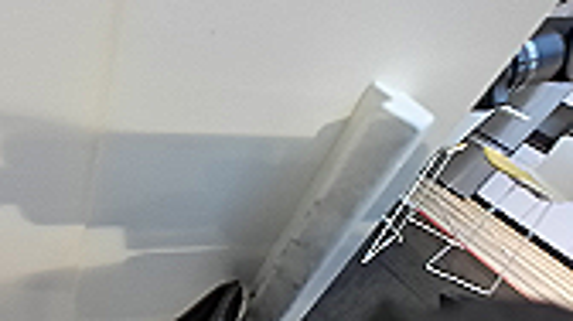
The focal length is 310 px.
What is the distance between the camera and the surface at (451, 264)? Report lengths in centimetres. 221.3 centimetres.
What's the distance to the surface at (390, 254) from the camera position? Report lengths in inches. 79.4 inches.
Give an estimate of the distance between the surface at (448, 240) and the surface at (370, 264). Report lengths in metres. 1.028 metres.
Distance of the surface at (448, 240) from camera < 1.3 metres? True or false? False.
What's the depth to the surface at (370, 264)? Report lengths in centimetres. 184.0 centimetres.
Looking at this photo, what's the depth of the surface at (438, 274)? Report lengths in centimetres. 205.6 centimetres.
